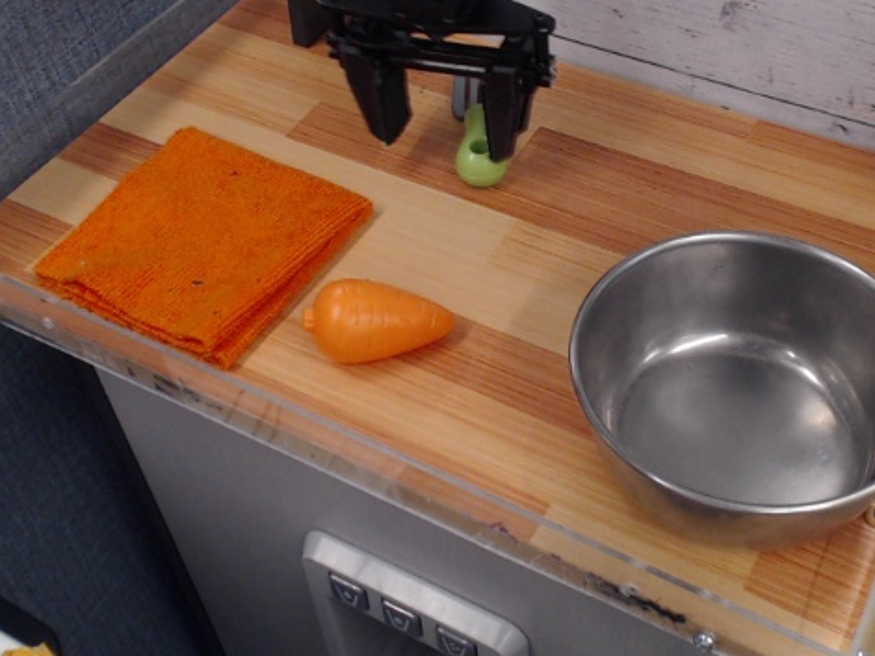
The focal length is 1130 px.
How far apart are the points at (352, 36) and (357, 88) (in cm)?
2.3
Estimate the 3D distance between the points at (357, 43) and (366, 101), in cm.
2.7
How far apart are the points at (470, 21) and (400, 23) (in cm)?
2.9
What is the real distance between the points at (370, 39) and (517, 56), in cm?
6.8
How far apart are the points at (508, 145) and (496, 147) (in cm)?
0.5
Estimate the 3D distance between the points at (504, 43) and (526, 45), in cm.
1.0
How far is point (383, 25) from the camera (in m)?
0.492
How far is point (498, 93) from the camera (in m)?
0.466
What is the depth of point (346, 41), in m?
0.478
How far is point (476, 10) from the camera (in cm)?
46.3
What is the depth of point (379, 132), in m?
0.503
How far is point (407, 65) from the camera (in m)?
0.484
